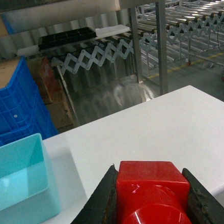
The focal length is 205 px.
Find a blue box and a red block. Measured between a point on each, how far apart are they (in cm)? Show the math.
Blue box: pixel (7, 175), depth ~ 62.0 cm
Red block: pixel (152, 204), depth ~ 7.2 cm
Offset in the image plane ~ 40.0 cm
Depth offset = 62.0 - 7.2 = 54.8 cm
Straight-line distance = sqrt(offset in the image plane**2 + depth offset**2) = sqrt(40.0**2 + 54.8**2) = 67.8 cm
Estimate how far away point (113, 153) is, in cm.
64.5
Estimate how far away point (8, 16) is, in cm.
81.5
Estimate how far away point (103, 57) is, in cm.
167.0
